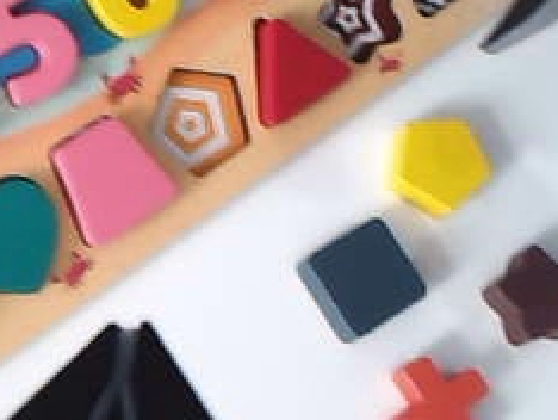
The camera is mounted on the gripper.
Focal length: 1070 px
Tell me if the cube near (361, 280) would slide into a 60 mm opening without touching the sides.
Yes
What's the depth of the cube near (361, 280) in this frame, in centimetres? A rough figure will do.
36 cm
